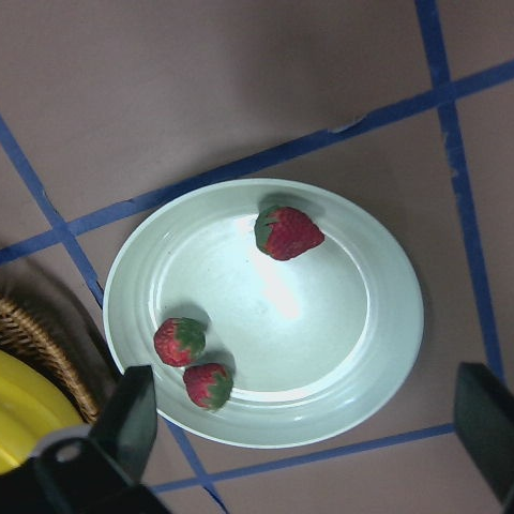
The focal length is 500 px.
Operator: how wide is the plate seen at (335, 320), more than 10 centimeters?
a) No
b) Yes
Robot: b) Yes
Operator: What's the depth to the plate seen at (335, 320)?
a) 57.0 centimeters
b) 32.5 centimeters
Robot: b) 32.5 centimeters
